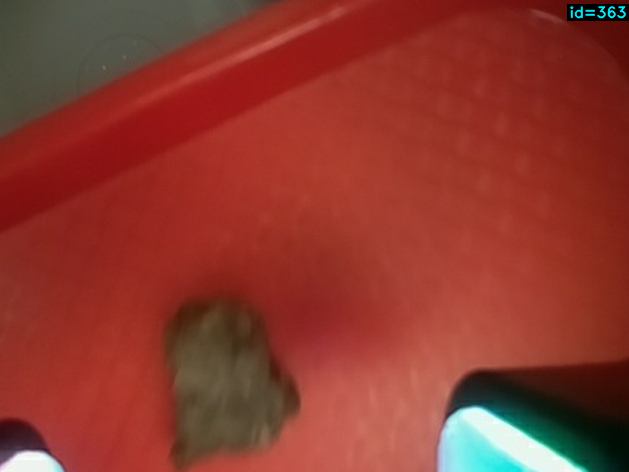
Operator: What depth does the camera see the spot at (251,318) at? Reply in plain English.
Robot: Close to 12.8 centimetres.
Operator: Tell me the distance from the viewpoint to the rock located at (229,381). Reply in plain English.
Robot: Depth: 12.4 centimetres.
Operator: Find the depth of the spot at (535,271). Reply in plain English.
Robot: The camera is 13.4 centimetres from the spot at (535,271).
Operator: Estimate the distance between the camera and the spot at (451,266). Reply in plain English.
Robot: 13.3 centimetres.
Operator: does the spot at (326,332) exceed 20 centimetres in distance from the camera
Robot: no
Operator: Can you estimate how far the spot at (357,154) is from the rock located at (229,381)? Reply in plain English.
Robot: roughly 6.8 centimetres
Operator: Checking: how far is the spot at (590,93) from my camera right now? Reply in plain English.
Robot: Roughly 13.8 centimetres from the viewpoint.
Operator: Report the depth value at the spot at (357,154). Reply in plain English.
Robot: The depth is 13.4 centimetres.
